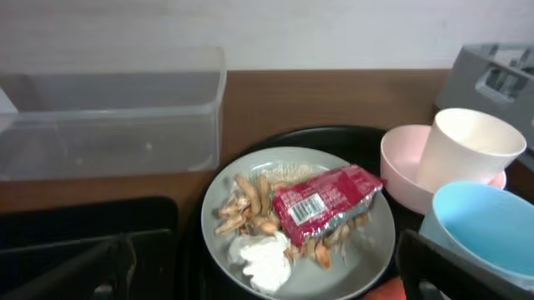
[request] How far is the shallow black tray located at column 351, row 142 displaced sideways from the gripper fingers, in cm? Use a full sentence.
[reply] Lining my fingers up with the shallow black tray located at column 351, row 142 takes a sideways move of 11.8cm to the right.
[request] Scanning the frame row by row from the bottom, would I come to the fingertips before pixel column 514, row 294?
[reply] No.
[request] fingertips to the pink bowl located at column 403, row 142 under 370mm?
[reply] Yes.
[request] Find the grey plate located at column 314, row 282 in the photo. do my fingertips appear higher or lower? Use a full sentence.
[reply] In the photo, the fingertips appear higher than the grey plate located at column 314, row 282.
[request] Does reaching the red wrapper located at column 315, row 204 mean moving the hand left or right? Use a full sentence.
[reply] To reach the red wrapper located at column 315, row 204, the hand has to go right.
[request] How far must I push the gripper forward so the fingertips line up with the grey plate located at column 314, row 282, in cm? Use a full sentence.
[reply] The forward offset of the grey plate located at column 314, row 282 from the gripper's fingertips along the gripper's pointing direction is 8.3cm.
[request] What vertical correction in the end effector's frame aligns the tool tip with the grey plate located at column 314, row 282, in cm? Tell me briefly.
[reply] It's 12.6cm down in the gripper's frame.
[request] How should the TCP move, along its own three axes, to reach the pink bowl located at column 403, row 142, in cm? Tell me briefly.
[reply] Move the gripper 16.7cm to the right, 6.5cm down and 23.1cm forward.
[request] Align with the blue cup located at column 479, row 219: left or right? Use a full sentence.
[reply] Relative to the gripper, the blue cup located at column 479, row 219 is on the right.
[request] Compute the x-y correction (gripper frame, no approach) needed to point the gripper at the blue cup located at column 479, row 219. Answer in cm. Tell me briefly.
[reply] Shift 17.0cm to the right and 7.1cm down.
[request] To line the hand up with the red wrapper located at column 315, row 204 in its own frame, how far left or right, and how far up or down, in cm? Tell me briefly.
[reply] Shift 4.5cm to the right and 8.1cm down.
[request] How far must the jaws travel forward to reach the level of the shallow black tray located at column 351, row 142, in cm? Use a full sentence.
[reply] The approach depth from the fingertips to the shallow black tray located at column 351, row 142 is about 27.7cm.
